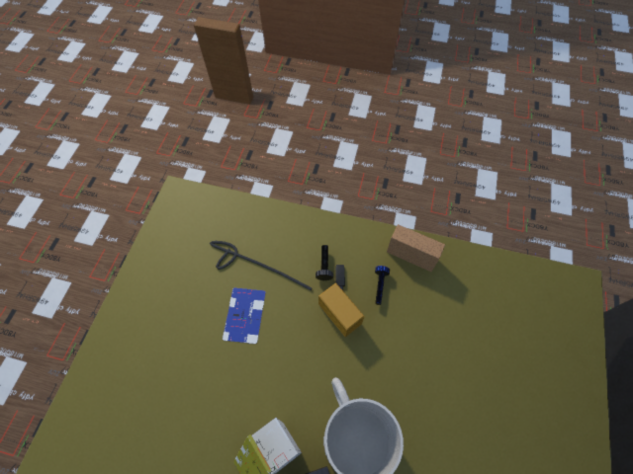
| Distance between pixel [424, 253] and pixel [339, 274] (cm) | 14 |
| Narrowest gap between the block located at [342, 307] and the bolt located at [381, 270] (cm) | 4 |
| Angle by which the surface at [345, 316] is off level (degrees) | 1 |
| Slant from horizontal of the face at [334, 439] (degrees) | 0 |
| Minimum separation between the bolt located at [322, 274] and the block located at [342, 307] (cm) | 2 |
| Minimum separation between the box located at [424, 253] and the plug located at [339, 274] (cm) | 8 |
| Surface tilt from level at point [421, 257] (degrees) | 89 |
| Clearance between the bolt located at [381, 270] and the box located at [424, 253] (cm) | 3 |
